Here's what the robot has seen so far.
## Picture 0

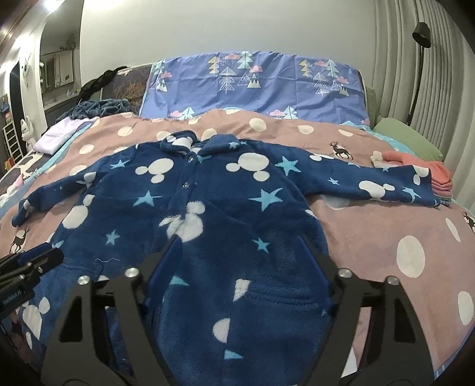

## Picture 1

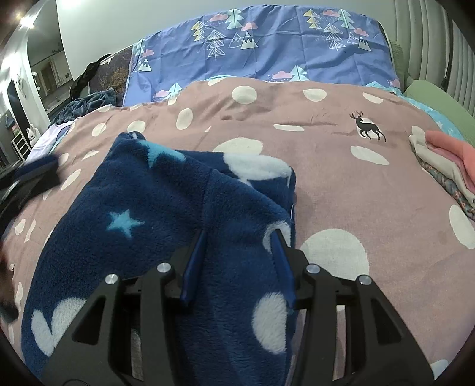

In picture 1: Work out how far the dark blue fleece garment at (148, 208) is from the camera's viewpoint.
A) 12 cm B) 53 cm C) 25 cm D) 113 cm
A) 12 cm
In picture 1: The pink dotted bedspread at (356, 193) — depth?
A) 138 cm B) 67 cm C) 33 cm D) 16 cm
D) 16 cm
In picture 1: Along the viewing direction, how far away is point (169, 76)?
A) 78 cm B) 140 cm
A) 78 cm
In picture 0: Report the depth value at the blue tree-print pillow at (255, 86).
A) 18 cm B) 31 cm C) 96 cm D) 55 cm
C) 96 cm
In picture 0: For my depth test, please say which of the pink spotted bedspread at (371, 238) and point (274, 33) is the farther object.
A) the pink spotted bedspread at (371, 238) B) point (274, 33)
B) point (274, 33)
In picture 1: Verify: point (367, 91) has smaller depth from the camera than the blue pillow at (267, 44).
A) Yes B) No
A) Yes
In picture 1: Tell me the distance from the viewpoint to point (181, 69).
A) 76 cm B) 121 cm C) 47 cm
A) 76 cm
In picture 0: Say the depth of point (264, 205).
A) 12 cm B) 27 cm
B) 27 cm
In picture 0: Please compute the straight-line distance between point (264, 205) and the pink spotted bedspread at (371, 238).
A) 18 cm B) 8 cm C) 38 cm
A) 18 cm
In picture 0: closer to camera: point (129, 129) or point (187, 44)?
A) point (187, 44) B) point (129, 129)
B) point (129, 129)
